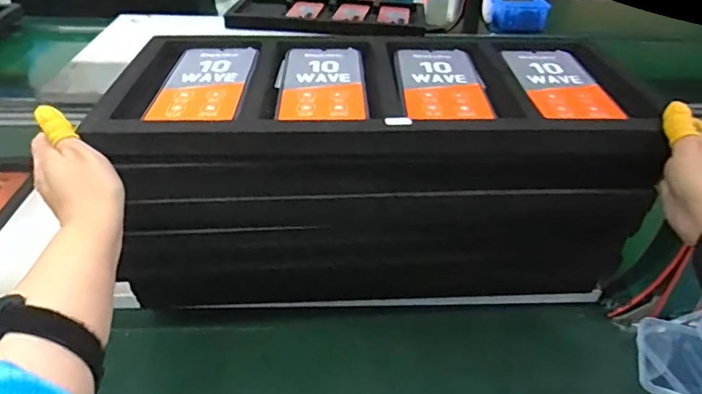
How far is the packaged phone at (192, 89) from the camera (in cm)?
48.2
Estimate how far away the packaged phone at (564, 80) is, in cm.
49.3
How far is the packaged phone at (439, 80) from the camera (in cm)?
49.5
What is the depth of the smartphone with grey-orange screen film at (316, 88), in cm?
48.6
